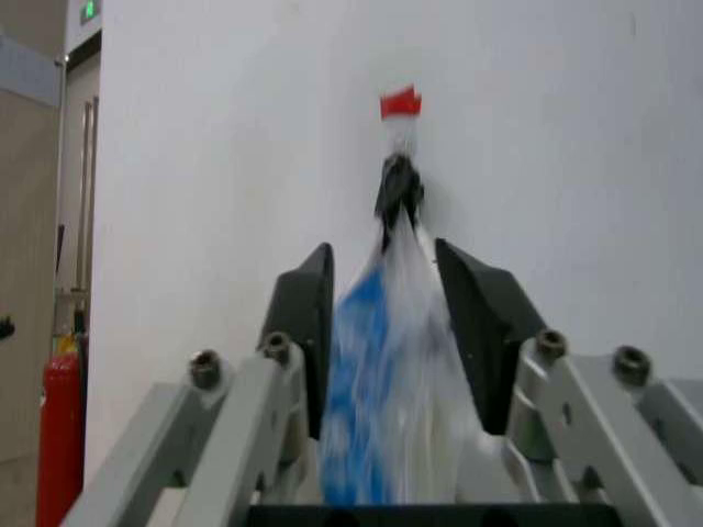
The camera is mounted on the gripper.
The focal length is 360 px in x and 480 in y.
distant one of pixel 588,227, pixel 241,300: pixel 241,300
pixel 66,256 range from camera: 307.1 centimetres
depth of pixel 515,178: 41.6 centimetres
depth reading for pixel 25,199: 173.7 centimetres
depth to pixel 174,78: 73.6 centimetres
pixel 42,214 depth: 179.4 centimetres
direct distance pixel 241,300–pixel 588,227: 50.0 centimetres
